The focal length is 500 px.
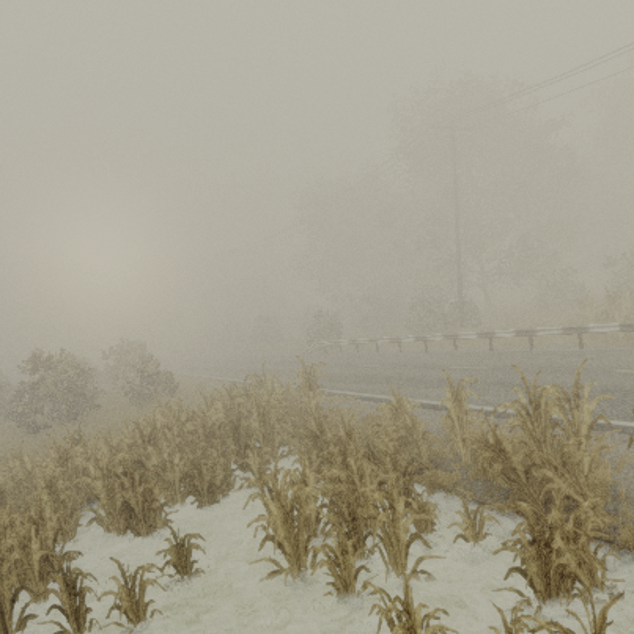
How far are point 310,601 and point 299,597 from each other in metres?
0.18

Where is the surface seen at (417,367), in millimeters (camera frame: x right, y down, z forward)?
(3843, 2099, 19832)

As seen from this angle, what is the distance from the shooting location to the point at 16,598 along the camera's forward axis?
6.61m

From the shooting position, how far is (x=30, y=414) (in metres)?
21.4

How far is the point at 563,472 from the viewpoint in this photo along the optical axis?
251 inches

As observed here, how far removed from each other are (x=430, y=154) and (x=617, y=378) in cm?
2777

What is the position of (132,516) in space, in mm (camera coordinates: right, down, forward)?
(-3722, 4037, 9436)

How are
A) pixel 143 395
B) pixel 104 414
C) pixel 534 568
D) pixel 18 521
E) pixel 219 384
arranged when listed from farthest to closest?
1. pixel 219 384
2. pixel 143 395
3. pixel 104 414
4. pixel 18 521
5. pixel 534 568

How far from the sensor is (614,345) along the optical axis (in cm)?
1869

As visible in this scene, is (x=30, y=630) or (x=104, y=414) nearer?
(x=30, y=630)

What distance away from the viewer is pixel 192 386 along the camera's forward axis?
93.8 ft

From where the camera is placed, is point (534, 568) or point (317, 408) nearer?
point (534, 568)

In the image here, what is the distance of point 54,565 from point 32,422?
16962mm

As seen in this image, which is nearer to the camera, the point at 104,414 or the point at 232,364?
the point at 104,414

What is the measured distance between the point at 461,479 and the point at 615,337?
13.3 meters

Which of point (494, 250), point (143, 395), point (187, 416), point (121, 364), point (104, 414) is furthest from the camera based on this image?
point (494, 250)

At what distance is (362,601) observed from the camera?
613 cm

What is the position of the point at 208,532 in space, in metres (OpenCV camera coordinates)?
(-2.18, 4.32, 9.41)

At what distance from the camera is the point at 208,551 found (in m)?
8.67
